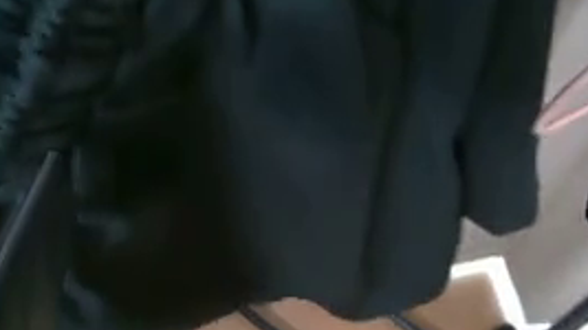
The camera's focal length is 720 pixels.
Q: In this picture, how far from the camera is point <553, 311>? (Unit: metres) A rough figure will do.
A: 1.24 metres.
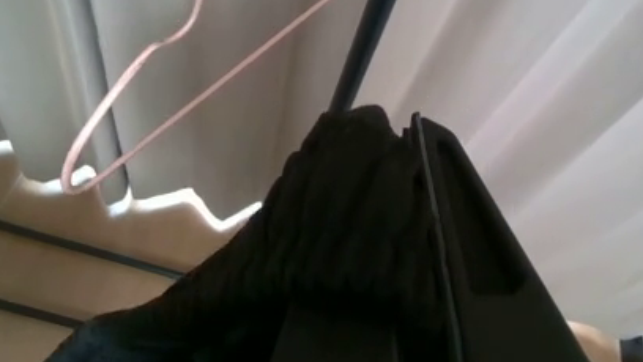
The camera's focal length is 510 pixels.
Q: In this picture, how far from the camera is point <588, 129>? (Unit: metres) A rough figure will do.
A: 0.77 metres.
